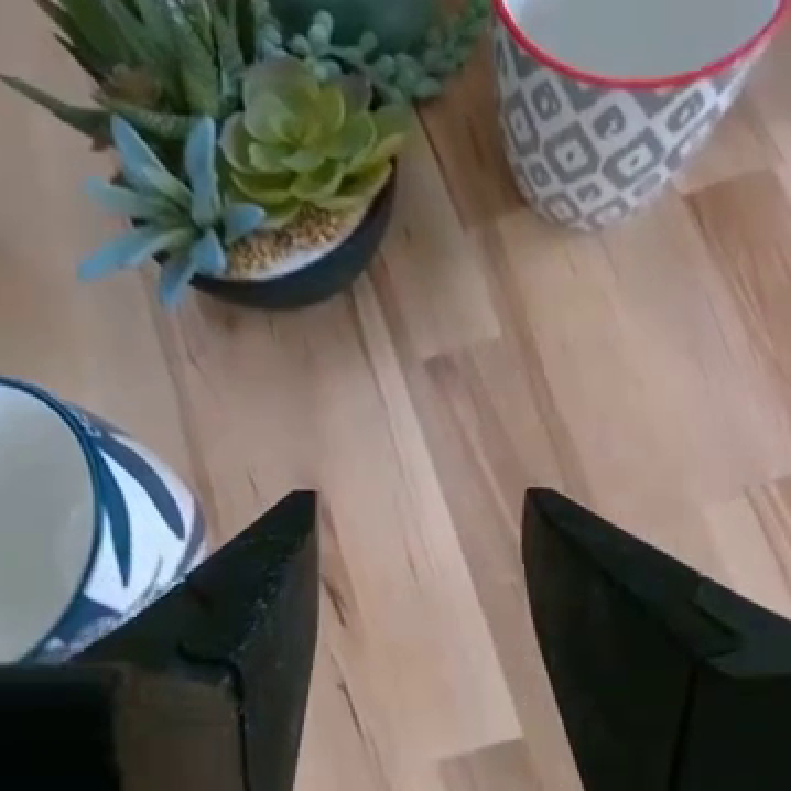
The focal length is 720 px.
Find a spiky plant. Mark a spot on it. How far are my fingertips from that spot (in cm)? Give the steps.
Where the fingertips would meet: pixel (429, 520), depth ≈ 10.9 cm
Spiky plant: pixel (188, 221), depth ≈ 23.0 cm
Forward = object depth - fingertip depth = 23.0 - 10.9 = 12.1 cm
Right of the fingertips ≈ -6.6 cm
Down from the fingertips ≈ -7.5 cm
Distance = √(forward² + right² + down²) = √(12.1² + (-6.6)² + (-7.5)²) = 15.7 cm
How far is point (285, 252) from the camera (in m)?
0.245
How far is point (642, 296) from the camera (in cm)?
28.4
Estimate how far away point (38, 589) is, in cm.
22.6
